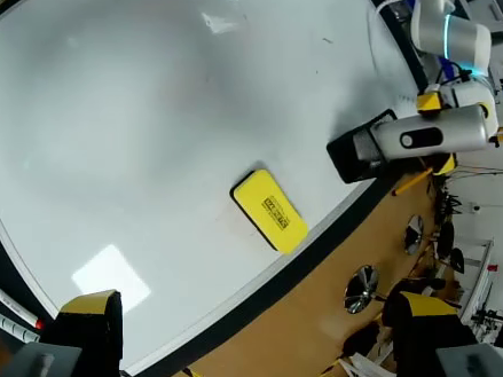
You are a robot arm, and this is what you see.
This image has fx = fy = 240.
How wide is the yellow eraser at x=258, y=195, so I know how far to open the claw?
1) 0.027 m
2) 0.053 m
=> 2
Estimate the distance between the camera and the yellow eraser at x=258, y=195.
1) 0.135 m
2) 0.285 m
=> 2
